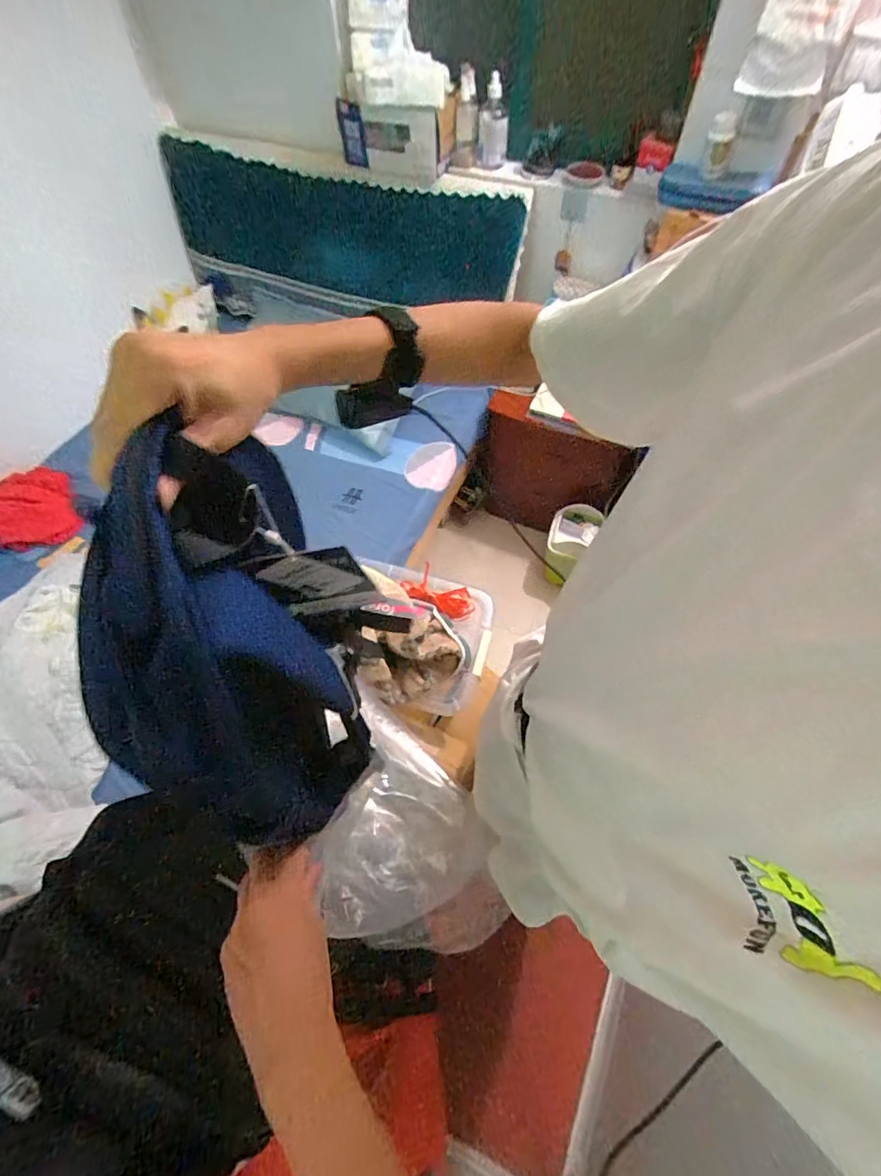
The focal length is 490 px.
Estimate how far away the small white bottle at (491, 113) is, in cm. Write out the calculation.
Opposite edges: (496, 68), (491, 169)
Real size ≈ 25.5 cm
Apparent size = √((496 − 491)² + (169 − 68)²) = 101 px
Depth = focal length × real size ÷ apparent size = 490 × 25.5 ÷ 101 = 123.7 cm
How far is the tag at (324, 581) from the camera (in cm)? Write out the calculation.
Opposite edges: (256, 581), (362, 570)
Real size ≈ 9.2 cm
Apparent size = √((362 − 256)² + (581 − 570)²) = 107 px
Depth = focal length × real size ÷ apparent size = 490 × 9.2 ÷ 107 = 42.1 cm
